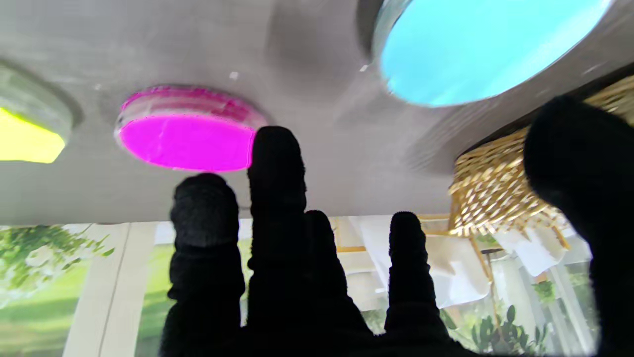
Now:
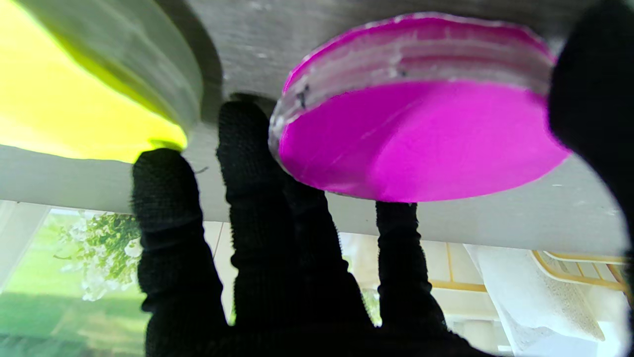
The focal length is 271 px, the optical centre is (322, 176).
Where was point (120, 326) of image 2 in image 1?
[29, 328]
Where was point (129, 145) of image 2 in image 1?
[28, 148]
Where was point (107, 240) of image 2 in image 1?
[4, 254]
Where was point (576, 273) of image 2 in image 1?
[432, 229]
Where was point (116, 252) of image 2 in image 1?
[16, 264]
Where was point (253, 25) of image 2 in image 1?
[89, 91]
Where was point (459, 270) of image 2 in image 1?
[344, 237]
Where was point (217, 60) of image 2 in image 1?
[76, 103]
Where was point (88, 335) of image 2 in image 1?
out of view
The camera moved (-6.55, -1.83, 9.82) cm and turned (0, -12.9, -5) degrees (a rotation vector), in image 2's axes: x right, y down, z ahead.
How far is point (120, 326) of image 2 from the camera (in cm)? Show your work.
Match in image 1: (29, 328)
Lens distortion: too large to triangulate
Depth by eye ≈ 36.8 cm
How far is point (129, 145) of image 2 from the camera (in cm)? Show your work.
Match in image 1: (28, 148)
Lens distortion: too large to triangulate
Depth by eye ≈ 8.2 cm
